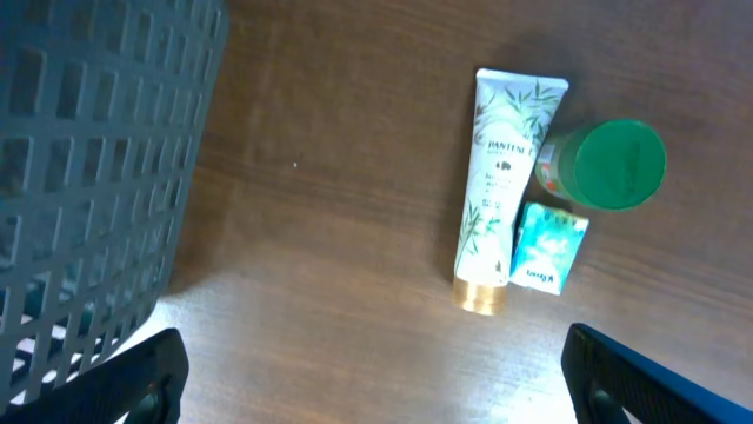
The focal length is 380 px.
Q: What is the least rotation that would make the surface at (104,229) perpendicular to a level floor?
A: 7°
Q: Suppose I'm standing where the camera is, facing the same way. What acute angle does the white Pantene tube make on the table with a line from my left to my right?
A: 79°
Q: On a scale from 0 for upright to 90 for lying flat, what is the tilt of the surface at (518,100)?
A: 65°
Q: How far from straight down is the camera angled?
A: 9°
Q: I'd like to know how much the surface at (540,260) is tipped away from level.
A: 8°
